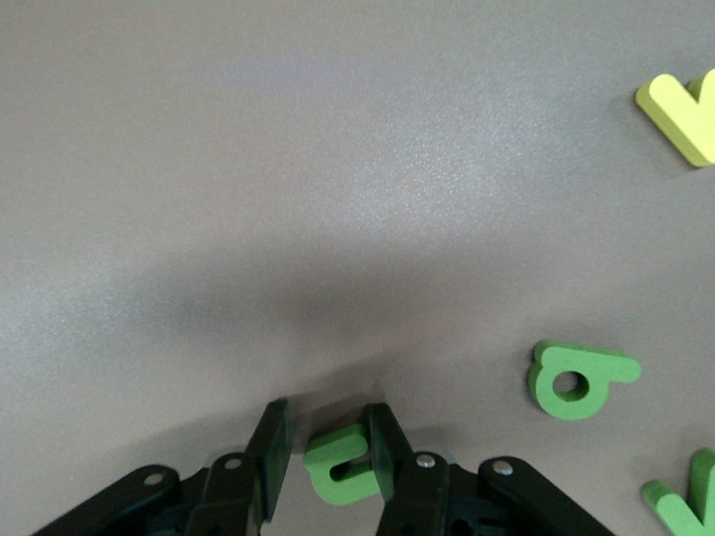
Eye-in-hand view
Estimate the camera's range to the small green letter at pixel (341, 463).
6 in

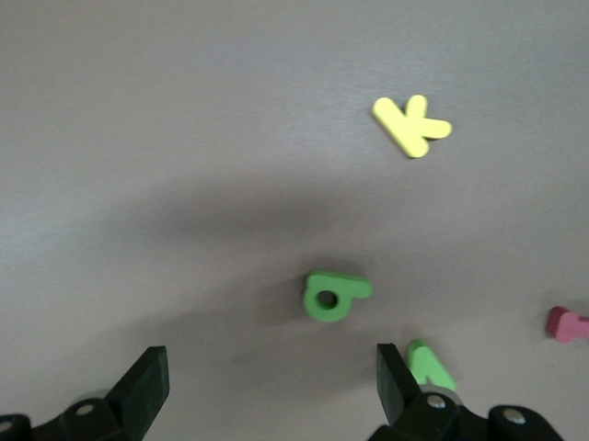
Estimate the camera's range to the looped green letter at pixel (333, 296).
7 in

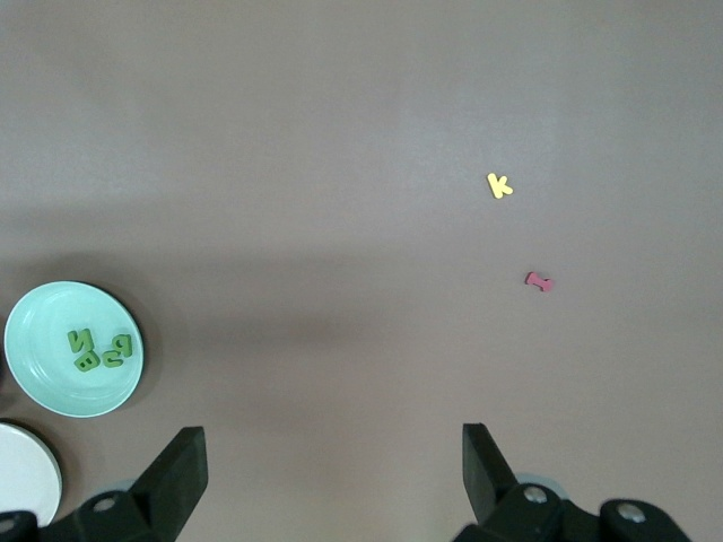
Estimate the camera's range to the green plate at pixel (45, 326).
24 in

